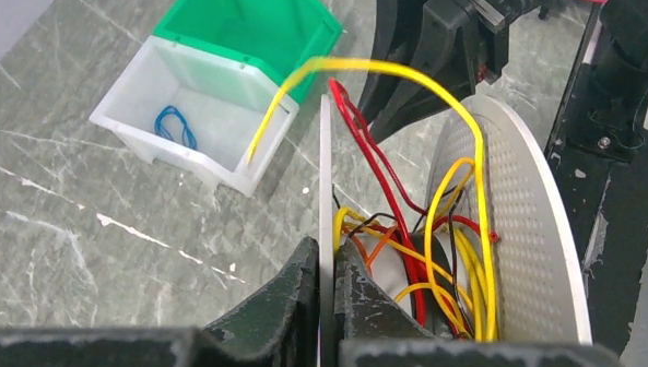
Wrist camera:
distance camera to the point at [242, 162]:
50 centimeters
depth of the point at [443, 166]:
23 centimeters
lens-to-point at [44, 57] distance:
66 centimeters
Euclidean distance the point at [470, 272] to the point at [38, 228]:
53 centimeters
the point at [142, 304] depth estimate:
50 centimeters
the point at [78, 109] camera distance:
62 centimeters
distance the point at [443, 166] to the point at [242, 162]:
30 centimeters
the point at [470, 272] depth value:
17 centimeters
